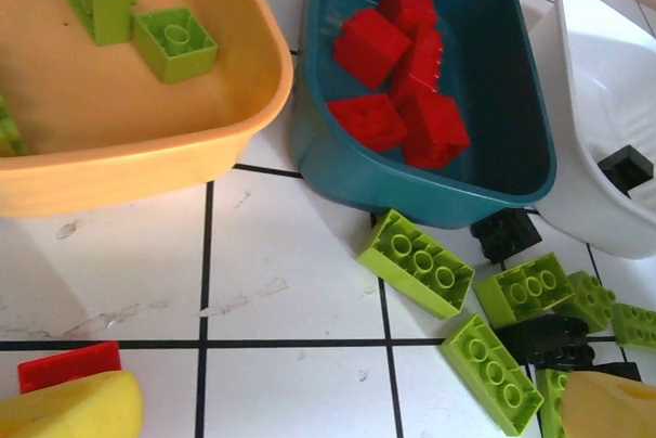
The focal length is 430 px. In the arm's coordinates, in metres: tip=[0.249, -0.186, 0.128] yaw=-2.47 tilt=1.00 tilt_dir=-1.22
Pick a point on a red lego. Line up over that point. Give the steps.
Red lego: pixel (60, 366)
Spot straight below the gripper: (231, 422)
Offset right in the image ≈ -0.069 m
Offset up in the image ≈ 0.016 m
Image right, in the arm's axes = (cos(yaw), sin(yaw)) = (cos(-2.47), sin(-2.47)) = (-0.783, -0.622)
Image up, in the arm's axes = (-sin(yaw), cos(yaw)) = (0.622, -0.783)
Move = offset right × image right + offset up × image up = -0.069 × (-0.783, -0.622) + 0.016 × (0.622, -0.783) = (0.064, 0.030) m
New position = tip + move = (0.249, -0.186) + (0.064, 0.030) = (0.313, -0.156) m
Length of the move = √(0.064² + 0.030²) = 0.071 m
Lined up before moving (within 0.02 m)? 0.071 ≥ 0.02, so no
